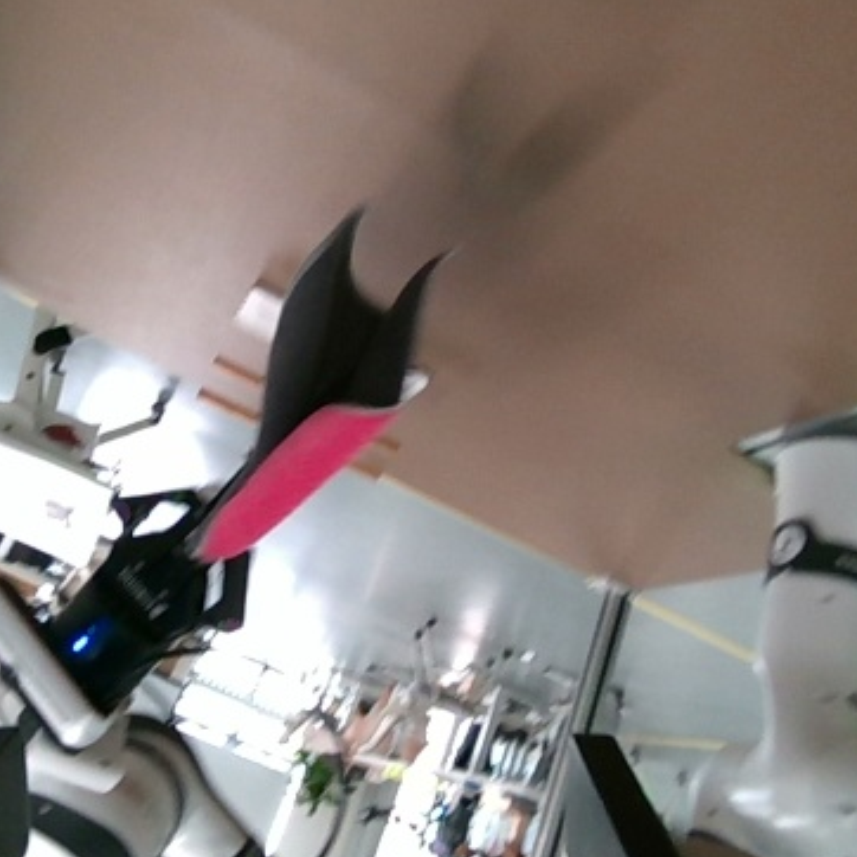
how far do the fingers have to go forward to get to the towel at (316, 424)
Use m. about 0.379 m
Vertical misalignment, gripper frame, to the towel at (316, 424): how much and which way in m? up by 0.011 m
